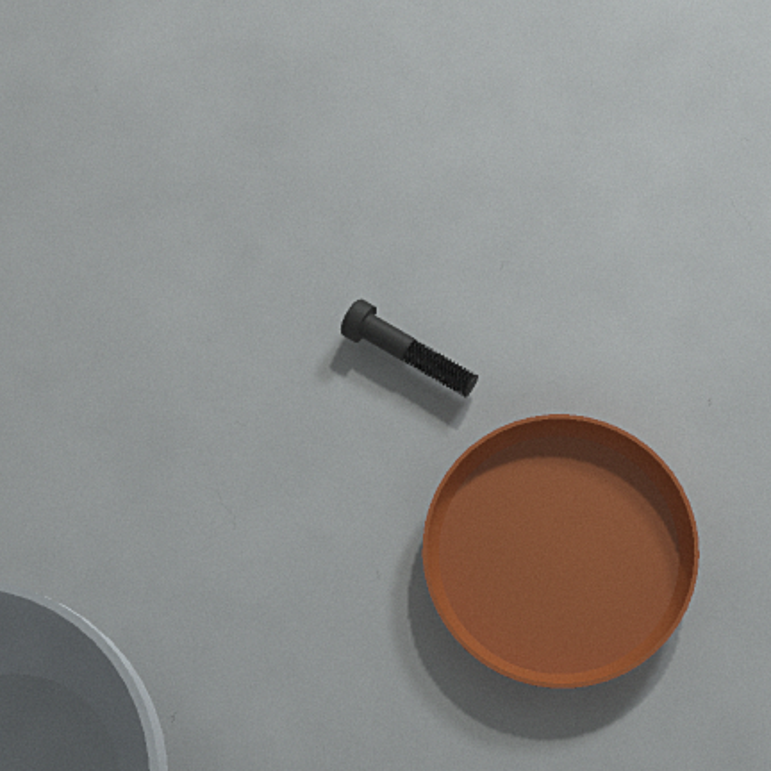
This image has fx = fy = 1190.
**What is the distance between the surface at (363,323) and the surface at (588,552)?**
117 mm

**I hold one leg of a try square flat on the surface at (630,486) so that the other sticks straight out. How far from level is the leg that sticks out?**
90 degrees

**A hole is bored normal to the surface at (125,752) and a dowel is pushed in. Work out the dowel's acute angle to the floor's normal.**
44 degrees

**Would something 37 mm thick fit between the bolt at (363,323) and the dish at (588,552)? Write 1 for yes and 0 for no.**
0

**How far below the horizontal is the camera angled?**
72 degrees

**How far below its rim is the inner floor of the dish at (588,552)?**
11 mm

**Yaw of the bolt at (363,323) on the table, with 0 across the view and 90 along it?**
32 degrees

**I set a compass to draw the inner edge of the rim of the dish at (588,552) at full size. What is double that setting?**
94 mm

